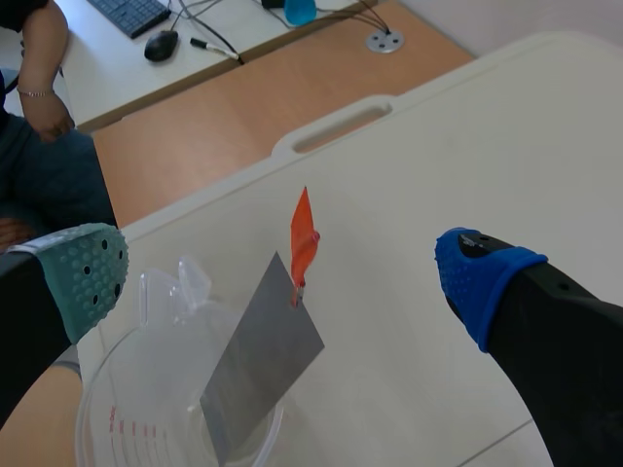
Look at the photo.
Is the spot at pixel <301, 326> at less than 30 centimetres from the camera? yes
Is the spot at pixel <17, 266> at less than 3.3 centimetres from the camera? no
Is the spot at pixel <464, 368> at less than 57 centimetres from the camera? yes
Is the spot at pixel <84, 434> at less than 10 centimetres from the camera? no
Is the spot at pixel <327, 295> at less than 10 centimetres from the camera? no
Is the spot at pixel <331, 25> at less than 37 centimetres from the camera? no
